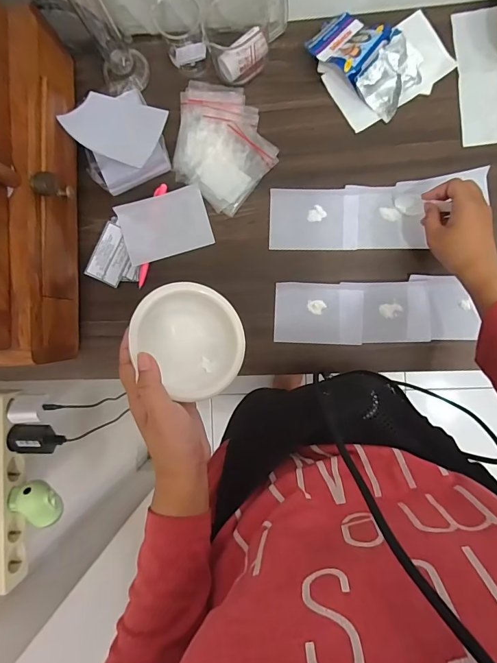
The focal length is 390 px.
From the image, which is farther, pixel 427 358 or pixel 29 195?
pixel 427 358

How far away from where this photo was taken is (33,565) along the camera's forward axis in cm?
73.1

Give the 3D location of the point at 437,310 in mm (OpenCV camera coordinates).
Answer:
(230, -26, 470)

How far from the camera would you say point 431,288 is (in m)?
0.47

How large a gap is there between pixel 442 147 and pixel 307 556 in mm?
469

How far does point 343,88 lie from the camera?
47.4 centimetres

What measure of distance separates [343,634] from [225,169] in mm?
466

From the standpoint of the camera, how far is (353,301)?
0.48 meters

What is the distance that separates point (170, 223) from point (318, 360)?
0.25m

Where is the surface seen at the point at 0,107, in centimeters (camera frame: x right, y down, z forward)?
(-24.6, -22.3, 38.2)

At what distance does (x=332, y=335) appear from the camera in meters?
0.49

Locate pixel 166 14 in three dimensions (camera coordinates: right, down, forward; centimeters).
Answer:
(-9.8, -37.6, 45.3)

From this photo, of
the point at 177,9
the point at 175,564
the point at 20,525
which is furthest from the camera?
the point at 20,525

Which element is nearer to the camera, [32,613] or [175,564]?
[175,564]

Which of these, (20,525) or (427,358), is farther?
(20,525)

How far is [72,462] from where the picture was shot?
0.82 metres

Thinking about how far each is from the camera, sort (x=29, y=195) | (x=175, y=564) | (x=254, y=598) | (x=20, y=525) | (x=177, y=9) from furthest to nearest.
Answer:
(x=20, y=525), (x=177, y=9), (x=29, y=195), (x=175, y=564), (x=254, y=598)

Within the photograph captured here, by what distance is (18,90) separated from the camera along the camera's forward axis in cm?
40.0

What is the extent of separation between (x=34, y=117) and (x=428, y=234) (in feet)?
1.43

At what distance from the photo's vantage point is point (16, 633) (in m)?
0.69

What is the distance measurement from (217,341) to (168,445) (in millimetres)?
112

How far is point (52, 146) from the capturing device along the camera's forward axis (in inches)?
16.83

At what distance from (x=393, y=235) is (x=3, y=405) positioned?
0.60 m
